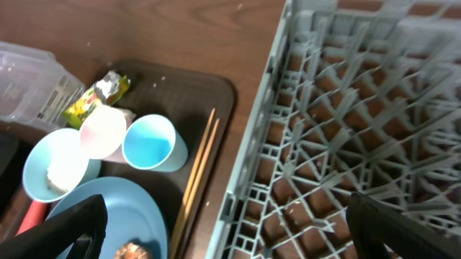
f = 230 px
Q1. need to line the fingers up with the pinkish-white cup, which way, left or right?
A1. left

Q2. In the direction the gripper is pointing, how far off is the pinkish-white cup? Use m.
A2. roughly 0.244 metres

